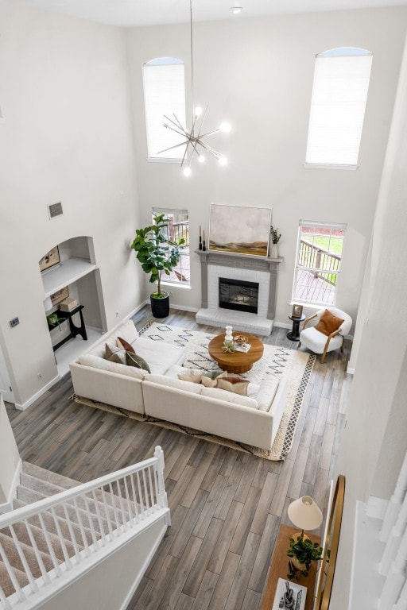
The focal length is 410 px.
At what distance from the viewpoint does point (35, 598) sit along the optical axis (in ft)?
9.14

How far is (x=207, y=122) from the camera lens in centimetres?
806

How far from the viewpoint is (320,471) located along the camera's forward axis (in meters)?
5.60

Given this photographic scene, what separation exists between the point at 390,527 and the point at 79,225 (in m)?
7.07

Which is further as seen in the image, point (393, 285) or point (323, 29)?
point (323, 29)

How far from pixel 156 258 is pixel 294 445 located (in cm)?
477

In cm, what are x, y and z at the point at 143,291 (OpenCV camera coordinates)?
(-148, -34, 1016)

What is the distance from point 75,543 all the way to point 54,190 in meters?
5.33

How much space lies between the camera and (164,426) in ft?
20.9

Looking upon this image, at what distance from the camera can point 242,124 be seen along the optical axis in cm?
785

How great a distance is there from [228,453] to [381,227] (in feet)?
12.0

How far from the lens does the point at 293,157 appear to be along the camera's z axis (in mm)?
7754

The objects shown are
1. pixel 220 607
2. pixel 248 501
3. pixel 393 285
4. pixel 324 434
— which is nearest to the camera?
pixel 393 285

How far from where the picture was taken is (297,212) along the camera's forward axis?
8.11 metres

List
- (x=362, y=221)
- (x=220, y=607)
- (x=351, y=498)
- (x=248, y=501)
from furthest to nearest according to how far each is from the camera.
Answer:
(x=362, y=221) → (x=248, y=501) → (x=220, y=607) → (x=351, y=498)

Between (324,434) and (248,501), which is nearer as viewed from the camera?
(248,501)

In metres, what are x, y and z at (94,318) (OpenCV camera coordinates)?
(-2.36, 0.30, 8.93)

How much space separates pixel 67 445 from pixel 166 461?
1.49m

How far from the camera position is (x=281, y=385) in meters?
6.17

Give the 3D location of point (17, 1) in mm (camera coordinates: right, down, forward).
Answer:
(-2451, -4016, 5457)

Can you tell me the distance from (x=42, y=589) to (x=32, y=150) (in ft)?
18.2

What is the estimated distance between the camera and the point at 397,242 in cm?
172

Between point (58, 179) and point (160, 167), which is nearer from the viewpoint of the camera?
point (58, 179)
